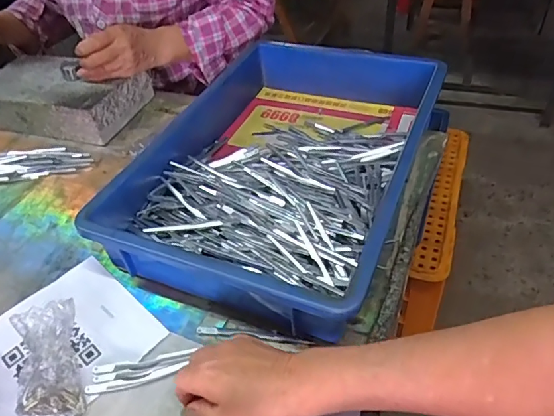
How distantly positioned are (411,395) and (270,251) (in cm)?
18.6

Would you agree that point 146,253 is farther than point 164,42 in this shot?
No

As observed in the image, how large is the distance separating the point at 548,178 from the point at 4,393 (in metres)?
1.346

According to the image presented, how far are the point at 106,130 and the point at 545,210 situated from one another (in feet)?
3.604

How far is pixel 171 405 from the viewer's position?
392 millimetres

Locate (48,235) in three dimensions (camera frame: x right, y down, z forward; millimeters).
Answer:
(-267, 33, 542)

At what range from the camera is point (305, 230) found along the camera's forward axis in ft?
1.575

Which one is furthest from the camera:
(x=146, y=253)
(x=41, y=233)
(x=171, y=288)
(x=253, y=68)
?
(x=253, y=68)

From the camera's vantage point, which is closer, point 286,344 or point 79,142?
point 286,344

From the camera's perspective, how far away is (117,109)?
686 millimetres

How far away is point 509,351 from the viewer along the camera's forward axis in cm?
30.8

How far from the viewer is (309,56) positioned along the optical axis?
69.0 centimetres

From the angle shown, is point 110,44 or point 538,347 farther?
point 110,44

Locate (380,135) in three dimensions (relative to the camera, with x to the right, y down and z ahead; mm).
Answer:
(136, -95, 631)

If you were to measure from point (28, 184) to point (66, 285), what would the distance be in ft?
0.652

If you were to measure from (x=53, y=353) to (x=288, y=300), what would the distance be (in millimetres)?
206

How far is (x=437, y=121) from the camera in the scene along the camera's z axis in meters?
0.959

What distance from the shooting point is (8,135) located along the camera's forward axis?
697mm

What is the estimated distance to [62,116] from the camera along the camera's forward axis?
0.657m

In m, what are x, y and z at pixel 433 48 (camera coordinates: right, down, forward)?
(0.597, -0.612, 1.843)

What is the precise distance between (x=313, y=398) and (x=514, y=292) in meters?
0.910

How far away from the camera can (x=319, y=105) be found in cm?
70.6

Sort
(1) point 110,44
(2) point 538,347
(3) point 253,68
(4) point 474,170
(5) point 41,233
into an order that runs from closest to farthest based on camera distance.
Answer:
(2) point 538,347 → (5) point 41,233 → (1) point 110,44 → (3) point 253,68 → (4) point 474,170
